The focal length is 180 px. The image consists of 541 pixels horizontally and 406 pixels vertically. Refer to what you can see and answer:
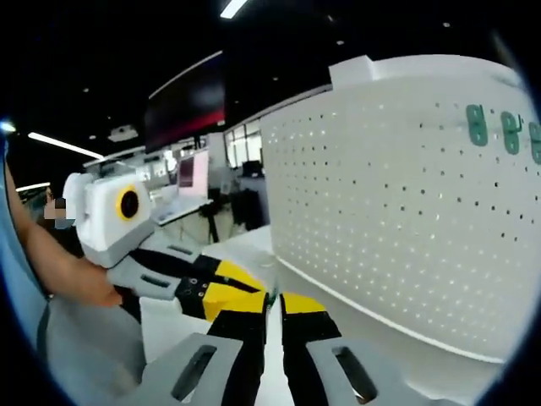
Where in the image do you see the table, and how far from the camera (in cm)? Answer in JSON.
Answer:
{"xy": [245, 241], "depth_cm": 61.0}

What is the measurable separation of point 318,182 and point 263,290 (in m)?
0.21

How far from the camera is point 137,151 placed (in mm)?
4216

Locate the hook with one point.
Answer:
(271, 298)

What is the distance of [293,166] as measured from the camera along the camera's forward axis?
33.8 cm

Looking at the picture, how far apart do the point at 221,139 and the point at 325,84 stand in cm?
349.4

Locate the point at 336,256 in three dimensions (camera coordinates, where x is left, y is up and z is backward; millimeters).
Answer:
(-114, -86, -300)

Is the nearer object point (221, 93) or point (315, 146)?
point (315, 146)

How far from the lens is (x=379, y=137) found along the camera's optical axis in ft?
0.61

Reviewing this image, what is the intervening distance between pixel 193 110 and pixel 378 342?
0.89 metres

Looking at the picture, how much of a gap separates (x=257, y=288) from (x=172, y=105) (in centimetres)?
86.7

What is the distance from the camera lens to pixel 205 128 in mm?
617

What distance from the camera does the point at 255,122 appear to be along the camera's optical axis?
486.7 centimetres

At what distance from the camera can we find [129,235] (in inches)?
4.48

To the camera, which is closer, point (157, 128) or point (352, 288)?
point (352, 288)

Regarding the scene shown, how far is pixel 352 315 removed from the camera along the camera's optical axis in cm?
25.9

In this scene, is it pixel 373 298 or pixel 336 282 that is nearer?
pixel 373 298

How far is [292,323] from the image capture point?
2.78 inches

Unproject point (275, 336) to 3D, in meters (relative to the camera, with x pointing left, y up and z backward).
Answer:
(-0.004, -0.213, -0.246)

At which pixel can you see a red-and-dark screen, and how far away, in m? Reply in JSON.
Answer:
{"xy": [188, 106], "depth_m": 0.605}
